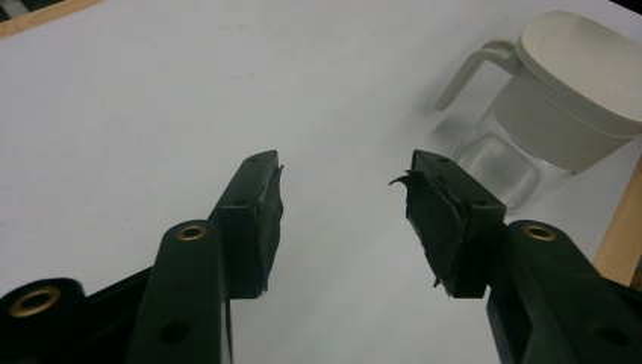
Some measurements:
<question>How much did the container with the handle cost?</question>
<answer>Can't tell from the photo.</answer>
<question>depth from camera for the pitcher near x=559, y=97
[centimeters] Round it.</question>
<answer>18</answer>
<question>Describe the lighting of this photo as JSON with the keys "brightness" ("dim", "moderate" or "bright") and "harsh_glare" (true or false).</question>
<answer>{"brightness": "dim", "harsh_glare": false}</answer>
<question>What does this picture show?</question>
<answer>Two dark gripper fingers reach over a white surface with wooden edging, with a lidded, pale grey and clear container with a handle at the upper right.</answer>
